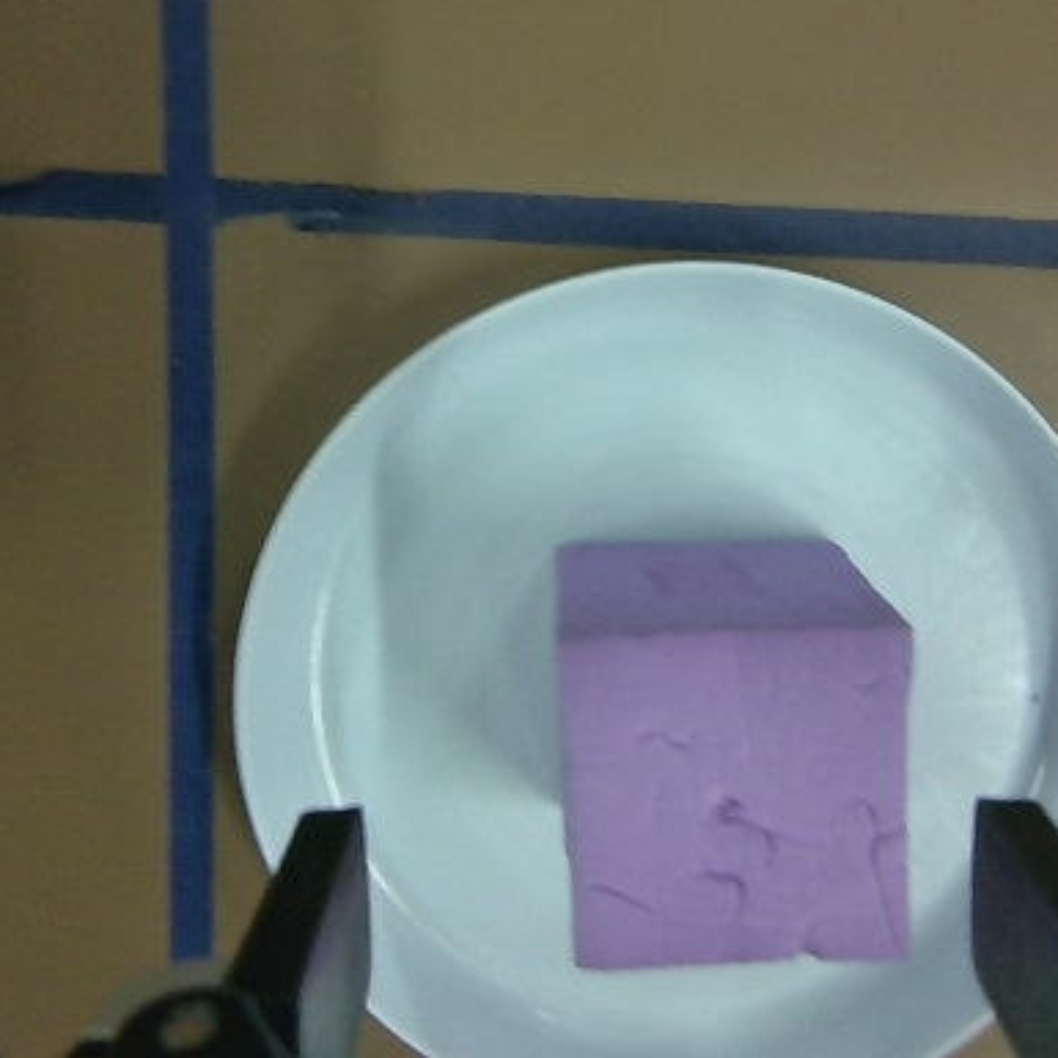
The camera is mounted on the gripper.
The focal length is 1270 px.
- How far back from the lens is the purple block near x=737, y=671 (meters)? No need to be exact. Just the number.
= 0.21
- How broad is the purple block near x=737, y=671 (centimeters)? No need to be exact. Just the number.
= 6
